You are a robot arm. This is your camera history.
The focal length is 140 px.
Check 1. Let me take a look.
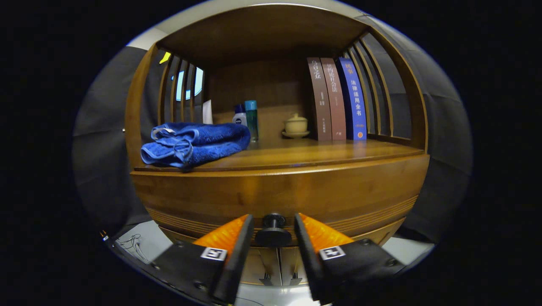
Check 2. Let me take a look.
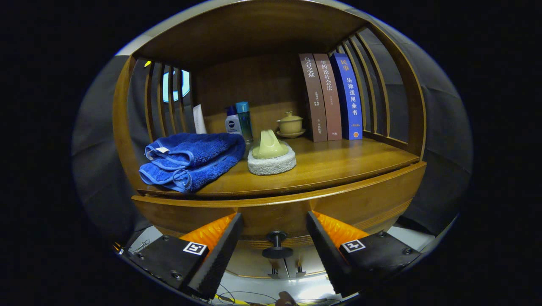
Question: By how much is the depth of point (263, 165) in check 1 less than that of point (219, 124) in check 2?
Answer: 31.9 cm

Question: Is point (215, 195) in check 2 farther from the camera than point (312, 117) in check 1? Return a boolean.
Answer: false

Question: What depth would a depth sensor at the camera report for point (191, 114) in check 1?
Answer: 36.9 cm

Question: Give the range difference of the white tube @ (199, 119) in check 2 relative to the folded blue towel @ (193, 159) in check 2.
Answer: 20.3 cm

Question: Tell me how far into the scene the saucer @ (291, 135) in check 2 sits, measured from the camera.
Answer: 38.6 cm

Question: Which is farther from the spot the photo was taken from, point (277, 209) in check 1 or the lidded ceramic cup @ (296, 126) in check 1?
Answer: the lidded ceramic cup @ (296, 126) in check 1

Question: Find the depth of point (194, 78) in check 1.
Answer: 34.1 cm

